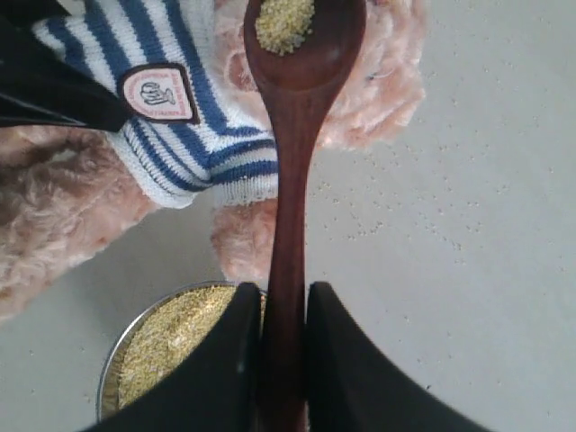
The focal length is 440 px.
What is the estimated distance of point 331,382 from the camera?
0.259 feet

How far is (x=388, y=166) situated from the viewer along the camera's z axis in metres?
0.359

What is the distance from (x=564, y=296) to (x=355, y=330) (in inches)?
12.68

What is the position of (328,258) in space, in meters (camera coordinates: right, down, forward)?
(0.032, 0.048, 0.345)

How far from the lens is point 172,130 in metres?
0.223

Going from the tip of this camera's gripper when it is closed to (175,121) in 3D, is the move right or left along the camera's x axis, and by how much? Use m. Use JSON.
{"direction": "left", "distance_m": 0.054}

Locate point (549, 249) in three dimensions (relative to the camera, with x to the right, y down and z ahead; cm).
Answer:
(20.5, 4.1, 34.8)

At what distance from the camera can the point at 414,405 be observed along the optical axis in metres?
0.068

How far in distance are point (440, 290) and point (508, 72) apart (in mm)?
191

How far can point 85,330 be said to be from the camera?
33.2 cm

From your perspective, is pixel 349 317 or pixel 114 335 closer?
pixel 349 317

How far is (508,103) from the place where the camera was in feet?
1.212

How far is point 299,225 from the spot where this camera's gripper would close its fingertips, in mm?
28

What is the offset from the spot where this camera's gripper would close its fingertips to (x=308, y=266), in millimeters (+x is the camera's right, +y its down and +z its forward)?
(18, 22, 224)

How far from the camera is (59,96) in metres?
0.196

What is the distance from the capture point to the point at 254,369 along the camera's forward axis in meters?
0.093

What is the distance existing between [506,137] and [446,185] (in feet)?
0.213

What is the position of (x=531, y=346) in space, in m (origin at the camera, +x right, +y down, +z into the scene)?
(0.183, 0.112, 0.335)

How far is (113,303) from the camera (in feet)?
1.100

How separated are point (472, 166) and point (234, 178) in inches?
8.57

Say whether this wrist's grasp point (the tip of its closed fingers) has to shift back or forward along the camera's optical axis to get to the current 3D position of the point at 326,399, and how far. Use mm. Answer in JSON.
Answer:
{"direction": "back", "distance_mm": 36}

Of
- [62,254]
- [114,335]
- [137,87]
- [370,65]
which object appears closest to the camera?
[370,65]

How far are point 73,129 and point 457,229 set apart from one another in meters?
0.279

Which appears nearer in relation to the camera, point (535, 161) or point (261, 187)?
point (261, 187)

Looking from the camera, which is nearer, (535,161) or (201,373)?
(201,373)

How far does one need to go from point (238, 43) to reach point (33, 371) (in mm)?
292

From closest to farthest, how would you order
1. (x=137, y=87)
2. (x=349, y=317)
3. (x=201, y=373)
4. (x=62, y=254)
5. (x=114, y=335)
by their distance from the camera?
(x=201, y=373), (x=349, y=317), (x=137, y=87), (x=62, y=254), (x=114, y=335)
